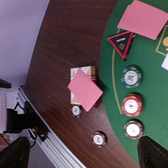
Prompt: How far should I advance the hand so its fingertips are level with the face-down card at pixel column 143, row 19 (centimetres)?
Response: 19.0

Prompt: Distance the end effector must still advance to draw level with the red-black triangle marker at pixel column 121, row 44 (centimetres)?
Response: 19.7

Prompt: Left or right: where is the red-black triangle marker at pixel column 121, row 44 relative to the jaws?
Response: right

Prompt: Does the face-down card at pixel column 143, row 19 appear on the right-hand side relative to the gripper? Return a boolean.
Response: True

